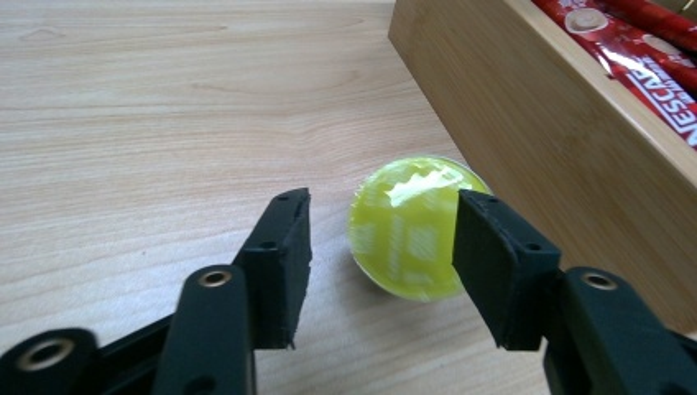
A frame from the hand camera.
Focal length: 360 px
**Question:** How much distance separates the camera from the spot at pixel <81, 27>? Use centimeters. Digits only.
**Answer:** 21.7

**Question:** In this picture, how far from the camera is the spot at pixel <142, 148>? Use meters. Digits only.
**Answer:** 0.171

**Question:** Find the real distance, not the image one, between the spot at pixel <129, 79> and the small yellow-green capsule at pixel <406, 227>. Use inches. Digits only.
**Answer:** 7.1

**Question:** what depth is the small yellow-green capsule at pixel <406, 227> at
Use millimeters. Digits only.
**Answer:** 109

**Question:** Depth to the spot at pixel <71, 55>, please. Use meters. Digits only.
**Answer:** 0.202

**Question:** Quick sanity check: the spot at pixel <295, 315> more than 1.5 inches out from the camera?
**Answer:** yes

